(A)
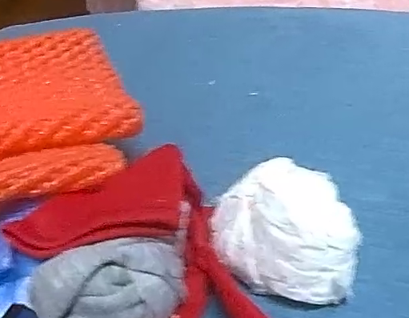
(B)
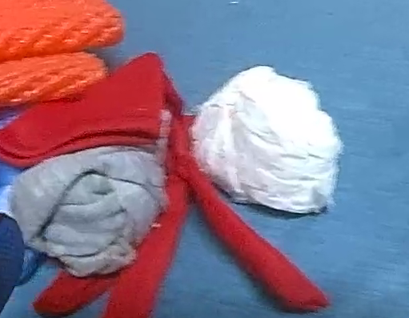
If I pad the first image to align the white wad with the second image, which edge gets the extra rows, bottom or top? Bottom.
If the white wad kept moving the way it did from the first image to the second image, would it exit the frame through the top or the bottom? The top.
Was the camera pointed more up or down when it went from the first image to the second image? Down.
